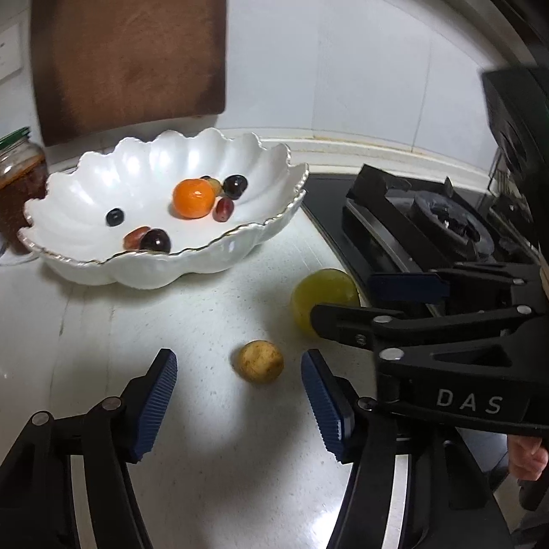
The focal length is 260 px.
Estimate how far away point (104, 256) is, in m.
0.221
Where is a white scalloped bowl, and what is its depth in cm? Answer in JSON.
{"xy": [140, 168], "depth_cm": 31.3}
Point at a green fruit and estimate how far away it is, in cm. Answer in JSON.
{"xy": [319, 289], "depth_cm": 15.6}
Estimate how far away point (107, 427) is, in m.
0.061
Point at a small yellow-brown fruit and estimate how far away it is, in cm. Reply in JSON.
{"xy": [261, 362], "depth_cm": 14.5}
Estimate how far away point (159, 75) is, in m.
0.238
